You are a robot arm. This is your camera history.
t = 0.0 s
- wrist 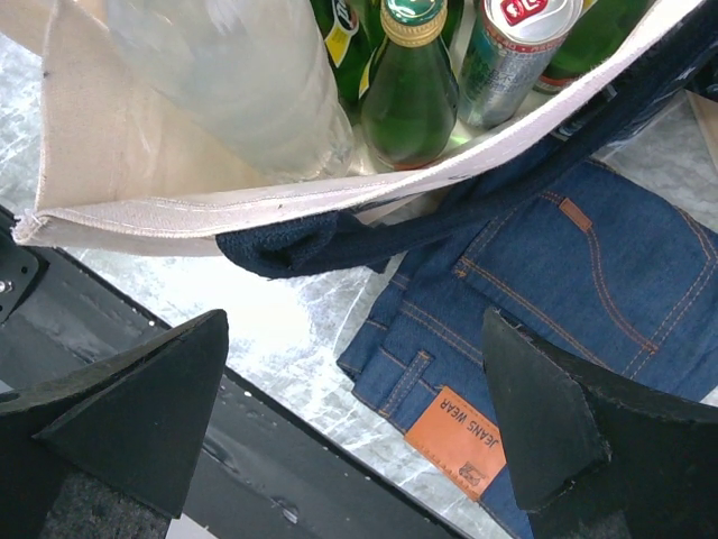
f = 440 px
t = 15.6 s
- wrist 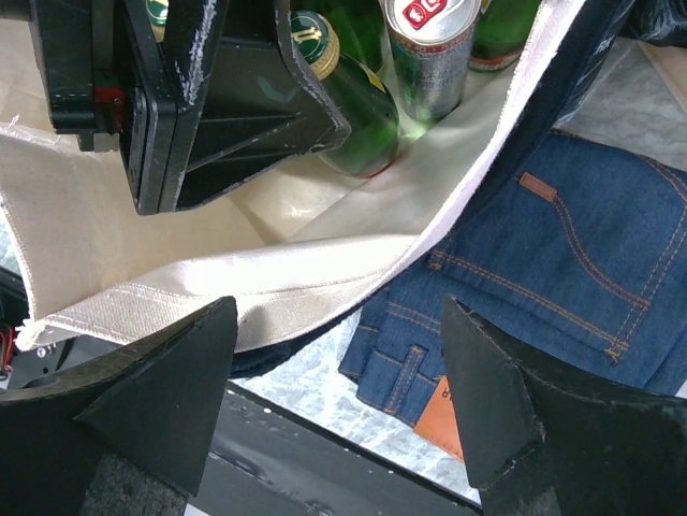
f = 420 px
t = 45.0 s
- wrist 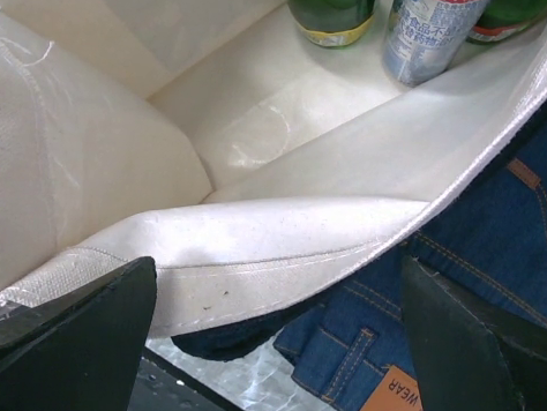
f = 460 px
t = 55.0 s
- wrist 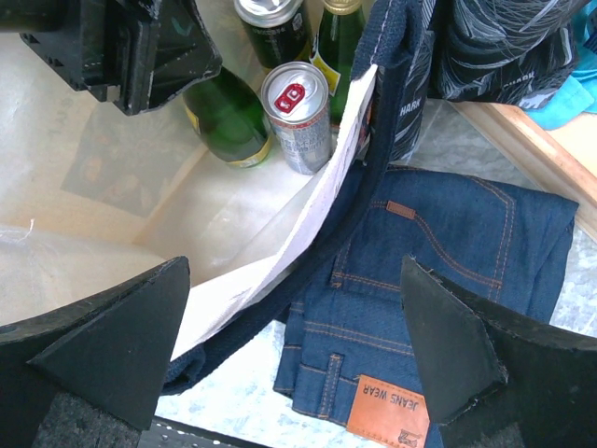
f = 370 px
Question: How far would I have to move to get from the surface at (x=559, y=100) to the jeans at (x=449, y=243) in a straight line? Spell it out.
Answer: Eighteen centimetres

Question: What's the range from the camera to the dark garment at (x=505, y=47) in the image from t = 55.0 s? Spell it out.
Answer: Twenty-two centimetres

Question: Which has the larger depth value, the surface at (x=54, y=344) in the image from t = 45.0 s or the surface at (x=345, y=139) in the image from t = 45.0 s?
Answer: The surface at (x=345, y=139) in the image from t = 45.0 s

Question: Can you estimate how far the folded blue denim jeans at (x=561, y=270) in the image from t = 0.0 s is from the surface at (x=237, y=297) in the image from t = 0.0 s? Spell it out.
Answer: Twenty-six centimetres

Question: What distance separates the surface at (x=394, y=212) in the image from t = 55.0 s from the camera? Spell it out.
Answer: Thirty-six centimetres

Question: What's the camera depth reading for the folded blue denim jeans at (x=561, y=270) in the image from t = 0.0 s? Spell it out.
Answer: Thirty-three centimetres

